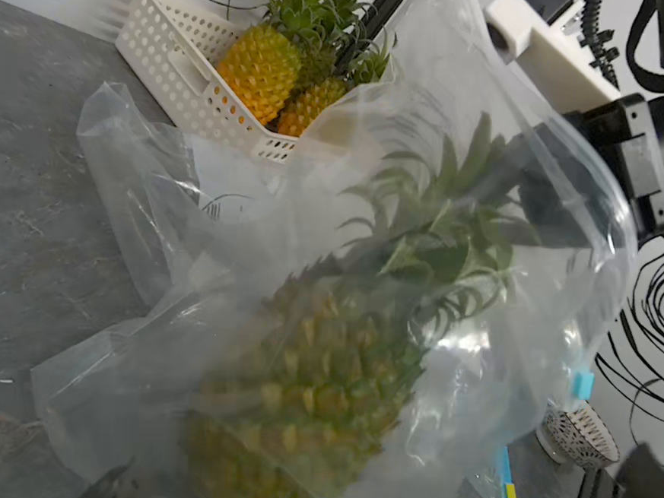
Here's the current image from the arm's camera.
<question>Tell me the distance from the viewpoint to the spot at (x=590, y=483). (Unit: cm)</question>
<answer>roughly 66.4 cm</answer>
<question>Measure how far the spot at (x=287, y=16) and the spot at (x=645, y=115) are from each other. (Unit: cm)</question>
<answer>roughly 51.5 cm</answer>
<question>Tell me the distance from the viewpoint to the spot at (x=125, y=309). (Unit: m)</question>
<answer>roughly 0.363 m</answer>
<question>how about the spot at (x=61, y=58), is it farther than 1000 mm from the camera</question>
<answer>no</answer>
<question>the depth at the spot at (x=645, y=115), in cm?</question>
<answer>roughly 22.6 cm</answer>
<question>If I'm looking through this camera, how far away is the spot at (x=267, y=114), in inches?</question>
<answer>roughly 27.7 in</answer>
